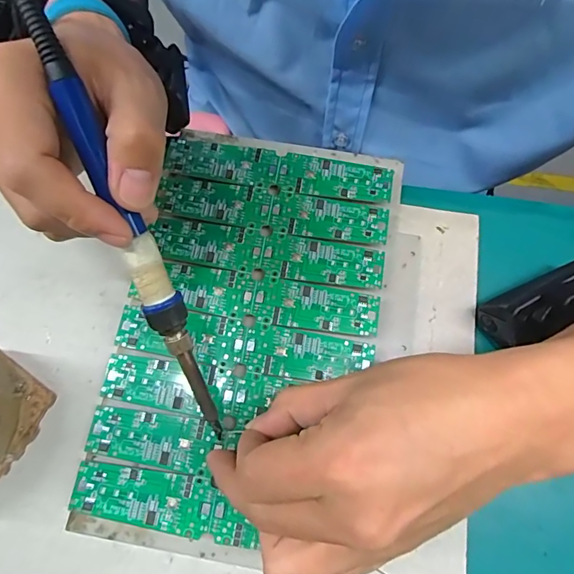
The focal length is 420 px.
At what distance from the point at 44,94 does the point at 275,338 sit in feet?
0.527

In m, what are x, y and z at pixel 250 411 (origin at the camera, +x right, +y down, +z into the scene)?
(-0.020, 0.069, 0.237)

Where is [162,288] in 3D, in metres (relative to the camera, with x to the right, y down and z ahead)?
(-0.057, 0.001, 0.195)

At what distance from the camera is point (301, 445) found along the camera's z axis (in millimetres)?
167

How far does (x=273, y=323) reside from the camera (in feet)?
0.821

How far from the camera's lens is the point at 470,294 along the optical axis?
0.862 ft

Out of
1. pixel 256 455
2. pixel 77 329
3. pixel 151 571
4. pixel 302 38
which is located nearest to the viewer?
pixel 256 455

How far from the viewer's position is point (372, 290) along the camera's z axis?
0.840 ft

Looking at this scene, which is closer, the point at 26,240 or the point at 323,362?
the point at 323,362

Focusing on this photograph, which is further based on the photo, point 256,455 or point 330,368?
point 330,368

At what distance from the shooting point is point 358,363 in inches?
9.59

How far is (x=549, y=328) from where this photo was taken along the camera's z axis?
0.716 feet

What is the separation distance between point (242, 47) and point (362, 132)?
109 mm

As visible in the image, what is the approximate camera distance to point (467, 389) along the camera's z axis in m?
0.174

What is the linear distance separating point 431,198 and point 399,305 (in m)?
0.081

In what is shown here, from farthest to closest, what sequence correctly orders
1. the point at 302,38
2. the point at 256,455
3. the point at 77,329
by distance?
the point at 302,38, the point at 77,329, the point at 256,455

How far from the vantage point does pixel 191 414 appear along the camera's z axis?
0.772 feet

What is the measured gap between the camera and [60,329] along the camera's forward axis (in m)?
0.258

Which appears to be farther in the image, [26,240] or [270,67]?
[270,67]

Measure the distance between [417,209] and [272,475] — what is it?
19.1 cm

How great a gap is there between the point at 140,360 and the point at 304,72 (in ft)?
0.759

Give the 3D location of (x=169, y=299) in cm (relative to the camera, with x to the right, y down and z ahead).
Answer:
(-5.5, 0.6, 19.8)

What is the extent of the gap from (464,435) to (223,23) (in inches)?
11.62
